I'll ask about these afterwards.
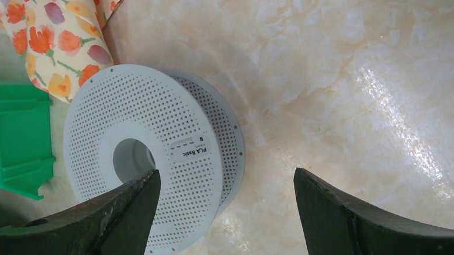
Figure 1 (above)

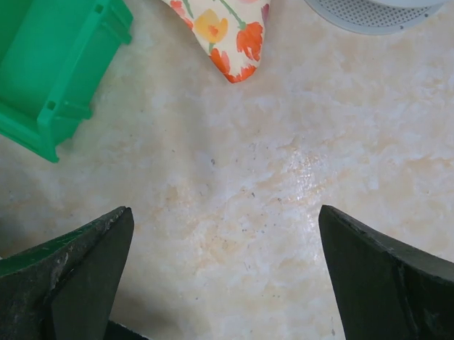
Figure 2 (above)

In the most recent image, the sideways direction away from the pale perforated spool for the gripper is left.
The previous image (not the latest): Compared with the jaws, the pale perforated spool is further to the left in the image.
